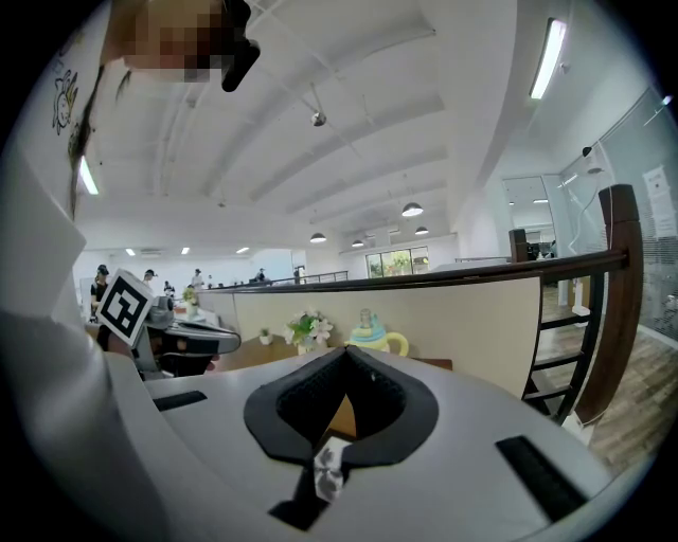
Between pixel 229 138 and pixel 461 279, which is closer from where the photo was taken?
pixel 461 279

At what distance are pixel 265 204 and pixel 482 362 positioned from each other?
5.557 meters

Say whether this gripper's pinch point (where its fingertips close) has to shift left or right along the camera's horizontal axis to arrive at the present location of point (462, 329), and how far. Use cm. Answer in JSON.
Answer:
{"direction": "right", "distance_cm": 36.9}

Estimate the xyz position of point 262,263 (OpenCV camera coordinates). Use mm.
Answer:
(-2894, -206, 5151)

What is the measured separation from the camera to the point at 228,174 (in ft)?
9.667

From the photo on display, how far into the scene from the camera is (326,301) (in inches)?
26.37

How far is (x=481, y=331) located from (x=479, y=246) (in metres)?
3.507

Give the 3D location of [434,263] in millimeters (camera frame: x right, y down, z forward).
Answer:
(2850, -191, 4740)

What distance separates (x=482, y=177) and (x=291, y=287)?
300.5 centimetres

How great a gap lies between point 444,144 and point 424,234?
2.929 meters

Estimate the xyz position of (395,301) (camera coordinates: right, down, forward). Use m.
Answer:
(0.169, 0.110, 0.525)

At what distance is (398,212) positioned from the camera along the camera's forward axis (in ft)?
17.755

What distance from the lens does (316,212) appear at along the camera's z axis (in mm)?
5277

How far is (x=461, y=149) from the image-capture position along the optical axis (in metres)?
1.996

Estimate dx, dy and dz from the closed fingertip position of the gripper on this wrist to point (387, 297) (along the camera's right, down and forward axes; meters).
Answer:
(0.150, 0.048, 0.433)

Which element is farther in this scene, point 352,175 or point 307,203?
point 307,203

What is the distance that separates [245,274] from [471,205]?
6668mm

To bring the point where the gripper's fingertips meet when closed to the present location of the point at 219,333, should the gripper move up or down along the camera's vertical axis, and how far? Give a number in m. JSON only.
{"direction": "down", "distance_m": 0.036}

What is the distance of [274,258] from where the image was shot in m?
5.315

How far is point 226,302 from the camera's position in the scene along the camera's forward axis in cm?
126.8

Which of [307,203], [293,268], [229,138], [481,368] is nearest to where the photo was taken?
[481,368]

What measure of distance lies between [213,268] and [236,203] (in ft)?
7.646

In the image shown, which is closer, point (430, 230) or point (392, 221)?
point (430, 230)

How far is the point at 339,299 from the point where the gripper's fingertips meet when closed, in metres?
0.536

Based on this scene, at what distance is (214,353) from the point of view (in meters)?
0.160

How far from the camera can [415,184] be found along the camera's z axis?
4109 millimetres

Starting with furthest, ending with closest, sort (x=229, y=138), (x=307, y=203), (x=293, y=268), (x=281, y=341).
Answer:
(x=293, y=268)
(x=307, y=203)
(x=229, y=138)
(x=281, y=341)
